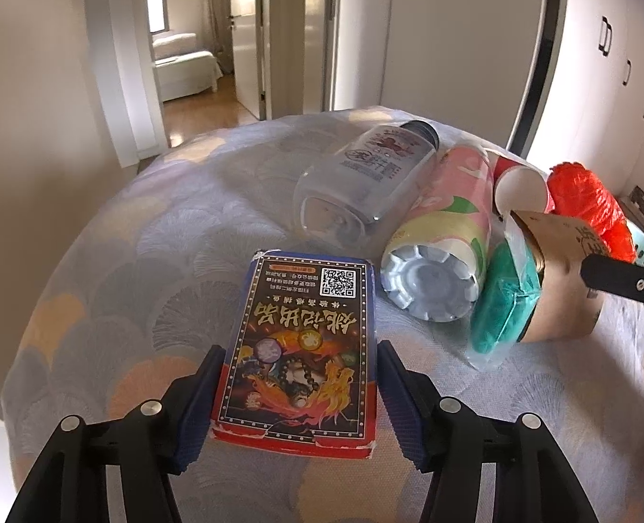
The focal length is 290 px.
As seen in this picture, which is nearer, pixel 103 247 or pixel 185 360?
pixel 185 360

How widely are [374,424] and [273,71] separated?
2.165 meters

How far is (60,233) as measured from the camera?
45.6cm

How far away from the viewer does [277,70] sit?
5.632 feet

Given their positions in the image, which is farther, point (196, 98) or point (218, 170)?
point (196, 98)

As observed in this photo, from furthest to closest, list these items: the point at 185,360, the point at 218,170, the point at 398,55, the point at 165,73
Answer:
the point at 165,73
the point at 398,55
the point at 218,170
the point at 185,360

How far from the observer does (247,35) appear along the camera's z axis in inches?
72.62

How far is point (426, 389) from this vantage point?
0.269 feet

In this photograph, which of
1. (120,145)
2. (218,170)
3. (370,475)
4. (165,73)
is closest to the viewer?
(370,475)

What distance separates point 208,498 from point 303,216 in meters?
0.146

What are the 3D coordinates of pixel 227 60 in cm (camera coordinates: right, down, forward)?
(-117.1, -264.6, 304.9)

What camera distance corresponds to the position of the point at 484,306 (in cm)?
12.3

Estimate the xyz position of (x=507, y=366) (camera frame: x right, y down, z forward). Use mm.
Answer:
(101, 55, 129)

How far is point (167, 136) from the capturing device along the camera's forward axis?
6.142 feet

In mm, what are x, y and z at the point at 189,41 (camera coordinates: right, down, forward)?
(-1765, -3101, 2927)

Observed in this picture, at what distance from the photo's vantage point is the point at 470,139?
0.309 m

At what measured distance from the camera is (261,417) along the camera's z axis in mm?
90

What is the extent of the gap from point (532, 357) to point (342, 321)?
0.397 feet

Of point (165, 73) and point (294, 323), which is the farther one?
point (165, 73)

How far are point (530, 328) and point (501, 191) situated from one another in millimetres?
120

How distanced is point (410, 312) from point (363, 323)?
0.040 meters

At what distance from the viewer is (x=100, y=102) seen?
2.201ft

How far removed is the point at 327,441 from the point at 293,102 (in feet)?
7.292
